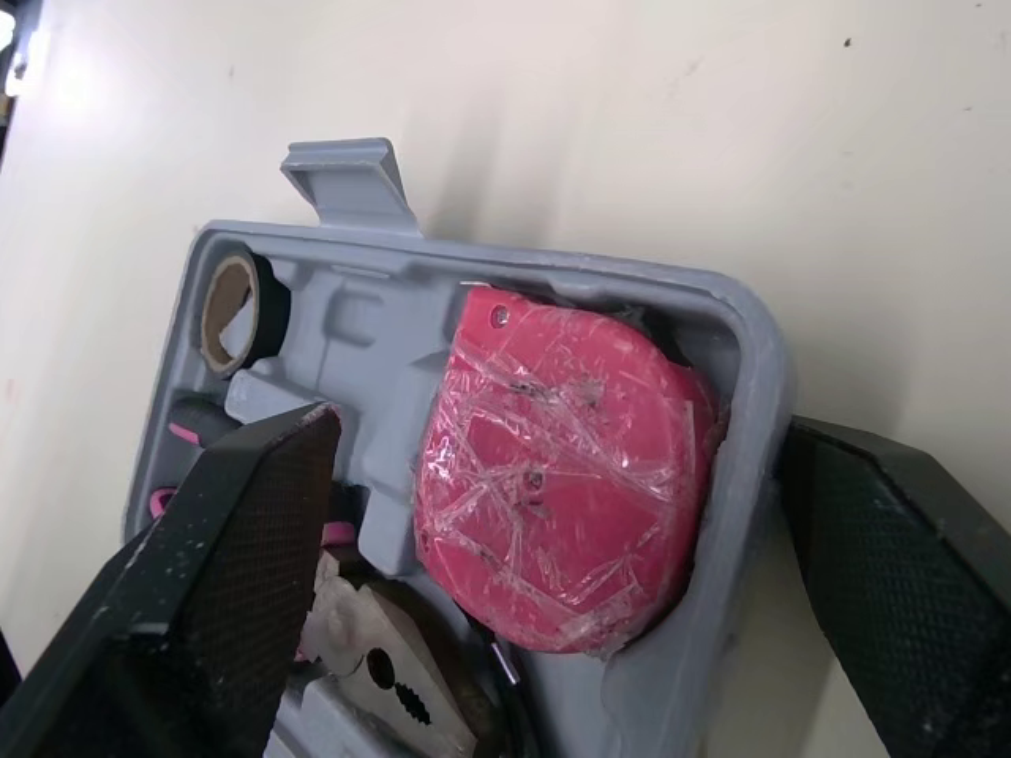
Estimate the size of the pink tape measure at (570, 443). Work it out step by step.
True size ≈ 5.5 cm
Edge pixels: (519, 645), (604, 315)
Apparent size = √((604 − 519)² + (645 − 315)²) = 341 px
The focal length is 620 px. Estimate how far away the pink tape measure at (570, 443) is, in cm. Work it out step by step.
Distance from the camera = focal length × true size / apparent size = 620 × 5.5 / 341 = 10.0 cm
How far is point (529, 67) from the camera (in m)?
0.15
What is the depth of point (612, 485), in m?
0.09
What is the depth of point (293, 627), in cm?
8.1
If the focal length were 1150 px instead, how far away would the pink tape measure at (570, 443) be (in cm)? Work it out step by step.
Distance from the camera = focal length × true size / apparent size = 1150 × 5.5 / 341 = 18.5 cm
